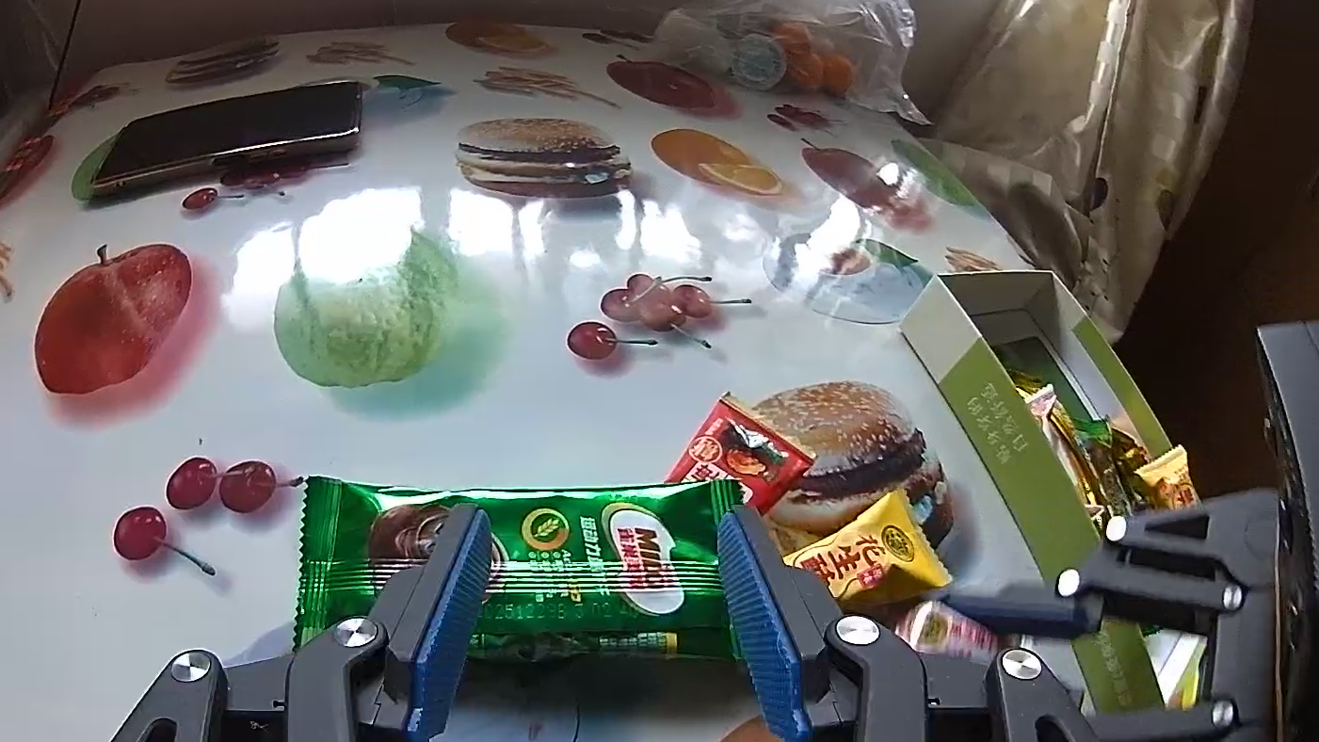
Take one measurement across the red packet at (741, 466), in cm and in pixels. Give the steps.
Physical size ~ 3.5 cm
Opposite edges: (694, 435), (784, 495)
Size in the image = sqrt((784 - 694)**2 + (495 - 435)**2) = 108 px
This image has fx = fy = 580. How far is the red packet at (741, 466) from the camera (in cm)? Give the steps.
Distance = focal length * physical size / size in the image = 580 * 3.5 / 108 = 18.8 cm
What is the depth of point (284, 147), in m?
0.248
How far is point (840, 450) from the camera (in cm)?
20.7
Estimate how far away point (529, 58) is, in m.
0.372
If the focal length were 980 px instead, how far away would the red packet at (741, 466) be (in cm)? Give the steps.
Distance = focal length * physical size / size in the image = 980 * 3.5 / 108 = 31.8 cm
